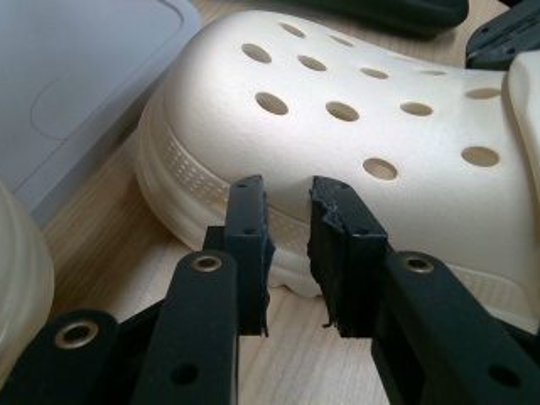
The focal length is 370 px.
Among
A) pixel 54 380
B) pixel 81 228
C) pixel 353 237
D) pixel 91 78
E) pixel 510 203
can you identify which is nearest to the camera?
pixel 54 380

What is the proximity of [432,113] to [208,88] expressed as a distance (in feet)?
0.202

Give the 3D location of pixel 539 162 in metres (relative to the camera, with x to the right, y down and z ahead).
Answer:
(0.070, -0.010, 0.099)

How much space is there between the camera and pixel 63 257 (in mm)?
128

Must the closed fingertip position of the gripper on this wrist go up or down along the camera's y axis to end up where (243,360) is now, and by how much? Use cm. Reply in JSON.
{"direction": "down", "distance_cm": 5.5}

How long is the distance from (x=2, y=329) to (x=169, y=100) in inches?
2.63

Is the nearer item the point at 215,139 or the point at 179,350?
the point at 179,350

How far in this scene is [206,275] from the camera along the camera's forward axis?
6.5 centimetres

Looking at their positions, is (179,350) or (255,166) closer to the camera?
(179,350)

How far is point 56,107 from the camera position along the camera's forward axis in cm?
14.3

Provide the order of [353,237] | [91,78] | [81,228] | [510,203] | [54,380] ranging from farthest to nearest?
[91,78] > [81,228] > [510,203] > [353,237] > [54,380]

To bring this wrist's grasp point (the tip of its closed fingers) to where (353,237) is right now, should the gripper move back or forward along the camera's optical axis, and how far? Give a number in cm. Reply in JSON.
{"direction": "back", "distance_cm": 4.2}

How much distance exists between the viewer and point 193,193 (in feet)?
0.345

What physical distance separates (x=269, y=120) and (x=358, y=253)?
1.67 inches

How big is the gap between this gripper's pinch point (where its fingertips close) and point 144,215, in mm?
64

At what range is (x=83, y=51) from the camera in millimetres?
159

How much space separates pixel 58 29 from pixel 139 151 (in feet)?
0.303

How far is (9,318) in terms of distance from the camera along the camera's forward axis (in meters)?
0.075

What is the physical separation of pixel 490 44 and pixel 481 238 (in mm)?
92

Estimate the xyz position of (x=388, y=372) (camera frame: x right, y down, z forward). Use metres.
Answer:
(0.023, 0.033, 0.071)

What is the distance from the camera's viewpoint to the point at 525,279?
0.322 ft

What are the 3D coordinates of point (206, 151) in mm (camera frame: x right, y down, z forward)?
(-17, -14, 97)

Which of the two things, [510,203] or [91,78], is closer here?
[510,203]

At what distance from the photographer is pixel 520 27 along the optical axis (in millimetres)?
143

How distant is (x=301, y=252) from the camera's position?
0.111 metres

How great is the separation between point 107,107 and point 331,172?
0.349ft

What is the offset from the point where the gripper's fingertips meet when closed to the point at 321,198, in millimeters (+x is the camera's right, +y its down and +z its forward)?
(8, -3, -26)
